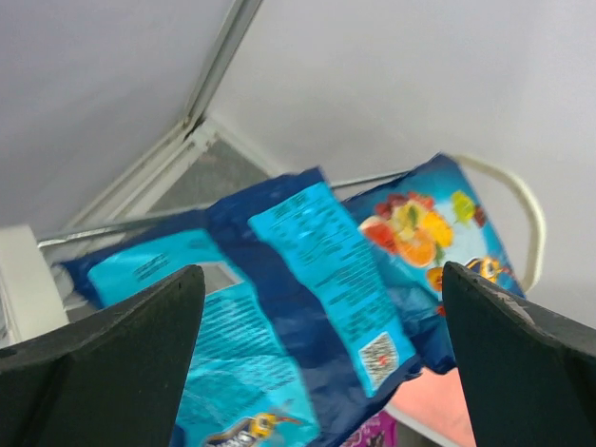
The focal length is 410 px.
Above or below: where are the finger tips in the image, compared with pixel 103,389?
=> In the image, the finger tips are above pixel 103,389.
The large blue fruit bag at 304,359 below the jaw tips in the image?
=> Yes.
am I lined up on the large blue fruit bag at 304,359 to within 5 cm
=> No.
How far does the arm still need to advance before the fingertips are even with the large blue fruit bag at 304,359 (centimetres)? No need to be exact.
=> That'd be 1 cm.
